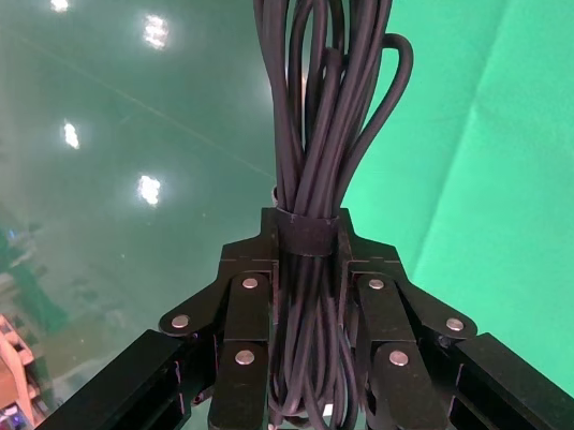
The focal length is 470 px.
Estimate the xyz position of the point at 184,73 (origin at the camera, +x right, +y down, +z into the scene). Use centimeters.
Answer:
(-12.5, -17.2, 56.4)

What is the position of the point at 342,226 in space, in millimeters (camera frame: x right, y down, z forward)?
(18, 4, 153)

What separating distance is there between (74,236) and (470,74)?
851 millimetres

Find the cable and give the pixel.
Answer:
(327, 125)

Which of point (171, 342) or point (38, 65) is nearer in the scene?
point (171, 342)

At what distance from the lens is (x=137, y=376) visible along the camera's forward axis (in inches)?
3.57

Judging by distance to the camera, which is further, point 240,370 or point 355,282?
point 355,282

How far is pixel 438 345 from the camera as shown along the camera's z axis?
106 mm

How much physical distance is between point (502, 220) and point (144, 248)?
0.580m

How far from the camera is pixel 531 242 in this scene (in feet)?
1.236

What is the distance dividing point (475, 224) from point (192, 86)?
1.179ft

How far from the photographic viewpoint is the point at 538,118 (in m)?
0.343

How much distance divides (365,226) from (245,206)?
0.171 meters

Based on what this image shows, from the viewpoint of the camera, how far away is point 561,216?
357mm

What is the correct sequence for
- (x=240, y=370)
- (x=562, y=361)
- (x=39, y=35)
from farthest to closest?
(x=39, y=35) → (x=562, y=361) → (x=240, y=370)

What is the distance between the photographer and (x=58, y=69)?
0.756 m

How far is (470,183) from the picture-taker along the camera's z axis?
15.41 inches

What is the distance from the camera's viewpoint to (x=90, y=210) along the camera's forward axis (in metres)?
0.867
